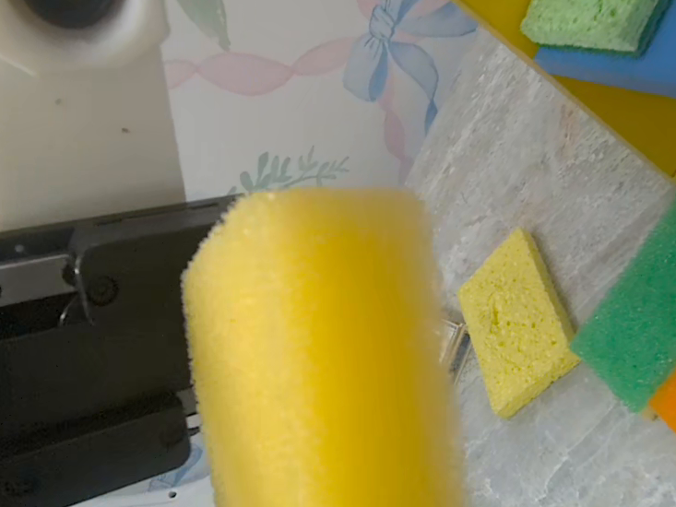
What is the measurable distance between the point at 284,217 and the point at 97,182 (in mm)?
95

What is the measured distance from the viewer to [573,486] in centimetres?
36.9

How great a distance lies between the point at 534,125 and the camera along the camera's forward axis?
21.15 inches

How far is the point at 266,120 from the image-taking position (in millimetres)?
676

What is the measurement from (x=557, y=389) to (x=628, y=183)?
14.1 cm

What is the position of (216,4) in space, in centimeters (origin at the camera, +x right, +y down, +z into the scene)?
(-10.9, -20.8, 63.1)

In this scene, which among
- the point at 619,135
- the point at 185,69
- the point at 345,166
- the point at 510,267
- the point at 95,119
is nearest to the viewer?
the point at 95,119

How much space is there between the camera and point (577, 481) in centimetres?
36.9

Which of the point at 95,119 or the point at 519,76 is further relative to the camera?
the point at 519,76

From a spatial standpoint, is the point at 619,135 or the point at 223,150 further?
the point at 223,150

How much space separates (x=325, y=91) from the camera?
27.22 inches

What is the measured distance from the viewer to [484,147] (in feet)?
1.93

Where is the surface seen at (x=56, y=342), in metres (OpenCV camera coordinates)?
(-0.073, 0.023, 0.168)

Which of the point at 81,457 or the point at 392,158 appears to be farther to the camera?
the point at 392,158

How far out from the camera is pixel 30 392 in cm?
16.6

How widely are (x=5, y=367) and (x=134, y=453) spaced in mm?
38

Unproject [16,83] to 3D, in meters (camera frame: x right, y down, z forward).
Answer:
(-0.068, -0.032, 0.147)

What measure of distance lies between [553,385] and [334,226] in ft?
1.22

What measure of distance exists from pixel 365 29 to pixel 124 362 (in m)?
0.57

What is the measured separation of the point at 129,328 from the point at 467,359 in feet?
1.22

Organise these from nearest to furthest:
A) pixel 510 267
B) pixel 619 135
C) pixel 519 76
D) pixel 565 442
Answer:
pixel 619 135
pixel 565 442
pixel 510 267
pixel 519 76

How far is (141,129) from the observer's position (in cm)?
16.4

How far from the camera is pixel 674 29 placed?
253mm
